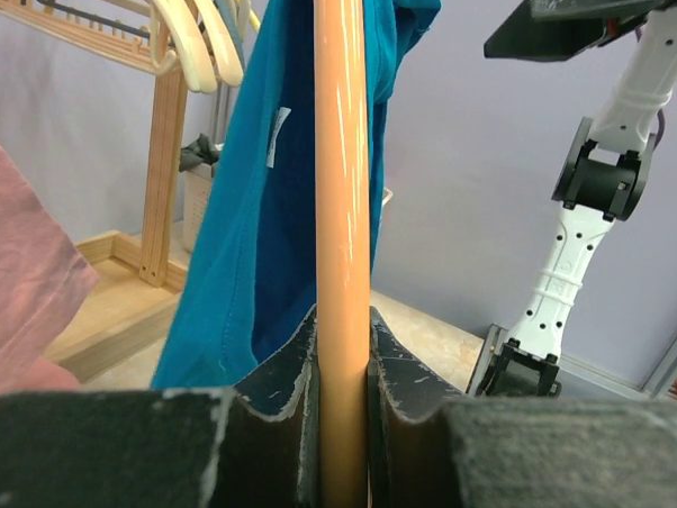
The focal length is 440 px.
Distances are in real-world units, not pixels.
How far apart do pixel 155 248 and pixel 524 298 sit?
68.6 cm

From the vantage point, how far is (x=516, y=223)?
82.3 centimetres

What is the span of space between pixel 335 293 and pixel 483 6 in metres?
0.816

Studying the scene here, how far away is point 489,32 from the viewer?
749 mm

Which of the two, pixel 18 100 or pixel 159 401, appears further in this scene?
pixel 18 100

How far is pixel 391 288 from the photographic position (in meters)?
0.967

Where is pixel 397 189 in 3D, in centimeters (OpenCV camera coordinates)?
(12.0, -13.2, 89.8)

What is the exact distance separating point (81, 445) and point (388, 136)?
0.885m

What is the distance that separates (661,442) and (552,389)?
1.886 feet

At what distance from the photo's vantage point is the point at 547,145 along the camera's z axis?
764 mm

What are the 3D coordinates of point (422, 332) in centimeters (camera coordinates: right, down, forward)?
(15.7, 14.6, 81.9)

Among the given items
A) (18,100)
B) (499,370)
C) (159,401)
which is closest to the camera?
(159,401)

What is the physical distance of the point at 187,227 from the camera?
865 mm

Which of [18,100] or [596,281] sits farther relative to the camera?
[596,281]

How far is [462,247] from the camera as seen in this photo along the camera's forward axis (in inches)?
34.58

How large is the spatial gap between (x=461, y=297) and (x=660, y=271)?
34.6 centimetres

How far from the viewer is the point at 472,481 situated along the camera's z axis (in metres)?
0.031

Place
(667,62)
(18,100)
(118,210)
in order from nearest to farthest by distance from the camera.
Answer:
(667,62)
(18,100)
(118,210)

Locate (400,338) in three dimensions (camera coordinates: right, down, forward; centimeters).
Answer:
(11.2, 15.2, 78.3)

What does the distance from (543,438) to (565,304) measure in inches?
21.97

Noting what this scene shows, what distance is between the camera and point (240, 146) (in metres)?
0.168

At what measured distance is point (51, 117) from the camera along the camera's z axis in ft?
2.355
